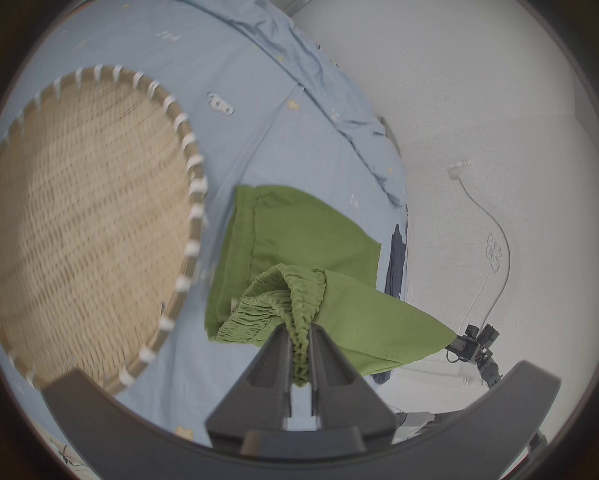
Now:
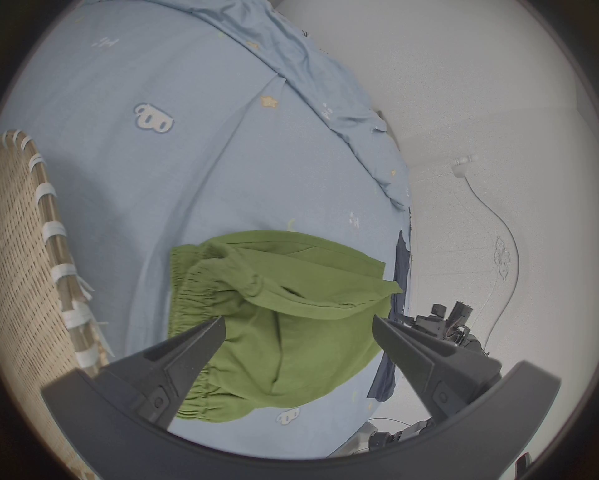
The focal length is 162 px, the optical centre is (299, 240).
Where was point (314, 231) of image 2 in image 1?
[323, 200]
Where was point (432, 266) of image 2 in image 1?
[427, 259]
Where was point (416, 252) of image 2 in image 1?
[411, 246]
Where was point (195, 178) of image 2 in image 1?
[250, 147]
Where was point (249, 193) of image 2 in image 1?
[282, 164]
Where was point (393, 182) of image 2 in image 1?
[389, 178]
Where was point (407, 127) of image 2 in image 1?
[408, 133]
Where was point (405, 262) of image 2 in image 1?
[401, 253]
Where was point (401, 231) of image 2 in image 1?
[397, 224]
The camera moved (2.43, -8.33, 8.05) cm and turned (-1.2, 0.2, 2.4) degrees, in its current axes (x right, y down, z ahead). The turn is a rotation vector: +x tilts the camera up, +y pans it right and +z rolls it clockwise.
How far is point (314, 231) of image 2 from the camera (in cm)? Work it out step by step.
Same point in image 1: (323, 200)
Lens distortion: small
Without the rotation = (323, 200) rotated by (1.2, -0.2, -2.4) degrees = (321, 195)
Parallax in y = 195 - 231 = -36 px
Pixels from centre = 195 - 240 = -45 px
Depth = (focal length * move down - pixels from centre * move ahead) / parallax = (162 * (-8.33) - (-45) * 8.05) / (-36) = (-1349.46 - (-362.25)) / (-36) = -987.21 / (-36) = 27.4 cm
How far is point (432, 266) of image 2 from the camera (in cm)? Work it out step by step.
Same point in image 1: (427, 259)
Lens distortion: too large to triangulate
Depth by eye ≈ 77.5 cm
